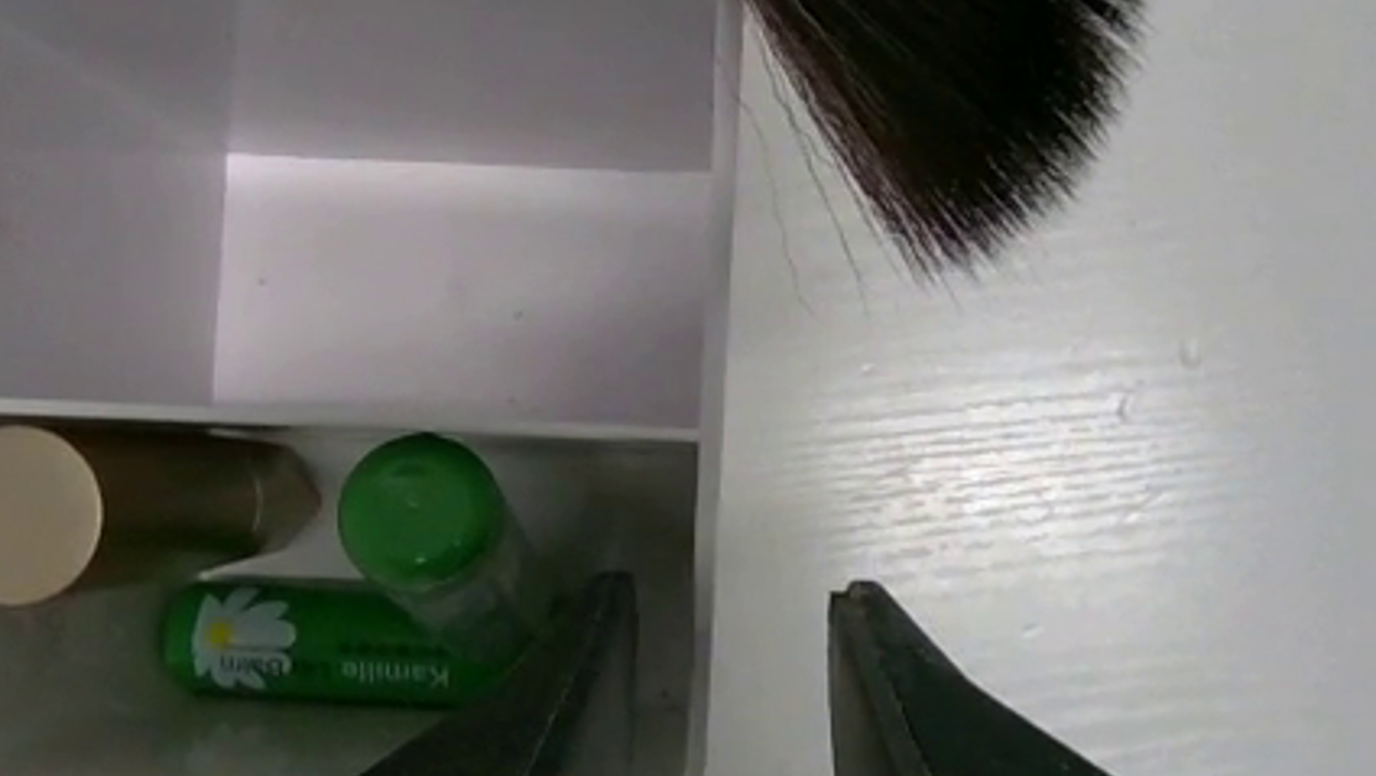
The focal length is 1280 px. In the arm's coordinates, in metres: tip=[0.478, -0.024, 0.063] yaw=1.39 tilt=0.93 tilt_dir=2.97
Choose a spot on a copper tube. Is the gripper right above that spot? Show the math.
Copper tube: at (115, 508)
Where the gripper would land: (741, 570)
Gap right in the image ≈ -0.070 m
Gap up in the image ≈ 0.012 m
Image right, in the arm's axes = (cos(yaw), sin(yaw)) = (cos(1.39), sin(1.39)) = (0.180, 0.984)
Image up, in the arm's axes = (-sin(yaw), cos(yaw)) = (-0.984, 0.180)
Move = gap right * image right + gap up * image up = -0.070 * (0.180, 0.984) + 0.012 * (-0.984, 0.180) = (-0.024, -0.067) m
Target = tip + move = (0.478, -0.024) + (-0.024, -0.067) = (0.454, -0.091) m
Distance to move = sqrt((-0.024)^2 + (-0.067)^2) = 0.071 m
Lined up (within 0.02 m)? 0.071 >= 0.02, so no
